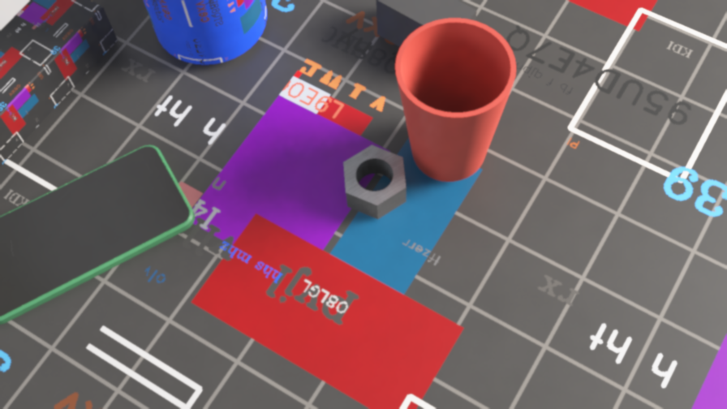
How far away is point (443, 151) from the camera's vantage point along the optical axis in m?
0.58

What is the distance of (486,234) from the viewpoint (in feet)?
2.00

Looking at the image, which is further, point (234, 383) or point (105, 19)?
point (105, 19)

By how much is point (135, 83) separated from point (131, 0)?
0.08m

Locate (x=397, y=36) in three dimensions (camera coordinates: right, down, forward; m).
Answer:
(0.024, -0.118, 0.669)

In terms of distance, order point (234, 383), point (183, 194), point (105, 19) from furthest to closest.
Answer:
point (105, 19), point (183, 194), point (234, 383)

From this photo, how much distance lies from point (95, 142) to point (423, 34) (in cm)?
24.3

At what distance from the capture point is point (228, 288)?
599mm

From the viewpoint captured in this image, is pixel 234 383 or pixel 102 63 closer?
pixel 234 383

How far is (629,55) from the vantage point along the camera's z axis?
26.27 inches

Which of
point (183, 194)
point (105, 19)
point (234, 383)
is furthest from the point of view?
point (105, 19)

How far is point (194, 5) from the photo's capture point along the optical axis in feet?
2.01

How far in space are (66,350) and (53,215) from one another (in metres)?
0.09

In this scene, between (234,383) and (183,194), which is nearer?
(234,383)

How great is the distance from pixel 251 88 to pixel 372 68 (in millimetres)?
86

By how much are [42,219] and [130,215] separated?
5.7 centimetres

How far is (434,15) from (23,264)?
0.31 m

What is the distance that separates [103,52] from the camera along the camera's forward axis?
682 mm

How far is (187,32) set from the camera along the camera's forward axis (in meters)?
0.64

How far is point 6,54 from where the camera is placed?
25.21 inches

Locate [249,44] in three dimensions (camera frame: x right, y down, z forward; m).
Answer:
(-0.081, -0.114, 0.672)

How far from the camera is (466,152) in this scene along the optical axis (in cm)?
58.5

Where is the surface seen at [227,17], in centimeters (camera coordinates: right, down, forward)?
(-9.1, -12.5, 63.3)
